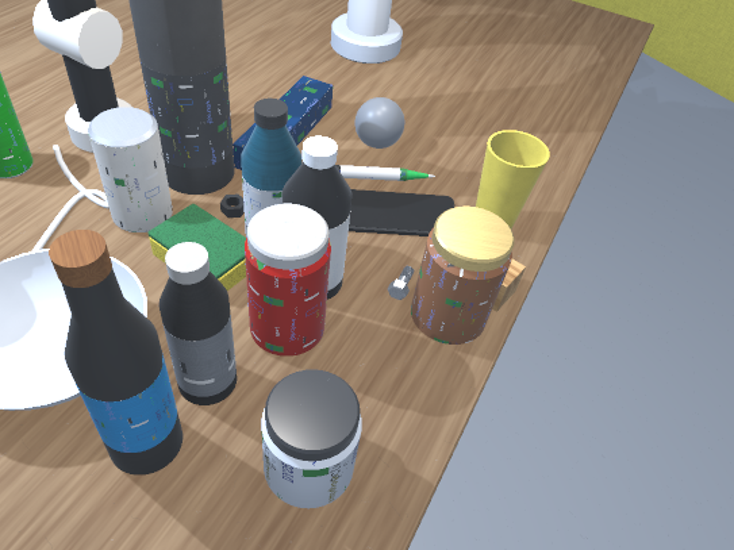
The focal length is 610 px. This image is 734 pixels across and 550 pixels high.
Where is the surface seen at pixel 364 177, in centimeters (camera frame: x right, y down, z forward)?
(-0.4, -12.2, 76.2)

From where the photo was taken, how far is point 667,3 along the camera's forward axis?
2502 millimetres

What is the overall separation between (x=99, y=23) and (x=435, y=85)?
1.607 feet

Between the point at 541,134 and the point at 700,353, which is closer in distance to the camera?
the point at 541,134

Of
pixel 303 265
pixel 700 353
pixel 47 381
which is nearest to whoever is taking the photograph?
pixel 303 265

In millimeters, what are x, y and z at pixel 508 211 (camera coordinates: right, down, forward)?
(160, -71, 688)

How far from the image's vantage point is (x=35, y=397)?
0.510 metres

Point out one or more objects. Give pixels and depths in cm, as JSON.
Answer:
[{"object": "ball", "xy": [380, 122], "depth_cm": 76.7}, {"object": "jar", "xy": [287, 277], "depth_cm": 48.9}]

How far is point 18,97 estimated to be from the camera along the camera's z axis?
0.813m

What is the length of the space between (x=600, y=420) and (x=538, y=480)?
8.97 inches

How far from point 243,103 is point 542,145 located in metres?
0.424

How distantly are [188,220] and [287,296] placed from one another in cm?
19.6

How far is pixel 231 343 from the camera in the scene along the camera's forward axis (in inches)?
19.86

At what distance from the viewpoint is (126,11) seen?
1005 mm

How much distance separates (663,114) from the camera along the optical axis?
232.9cm

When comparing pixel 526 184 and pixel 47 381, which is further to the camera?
pixel 526 184

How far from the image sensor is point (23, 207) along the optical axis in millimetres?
675

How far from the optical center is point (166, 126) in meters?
0.651
